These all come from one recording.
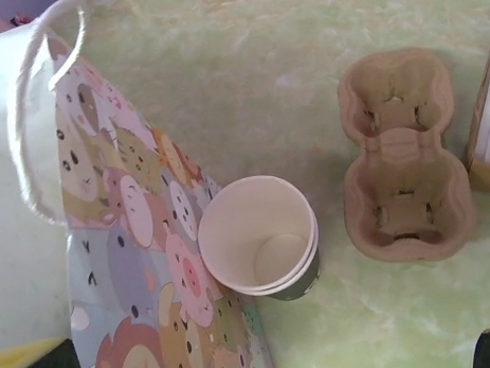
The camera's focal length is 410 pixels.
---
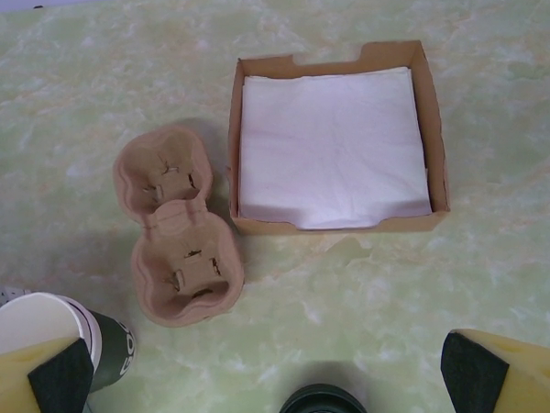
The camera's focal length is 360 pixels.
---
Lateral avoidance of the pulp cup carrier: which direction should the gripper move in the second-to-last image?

Left.

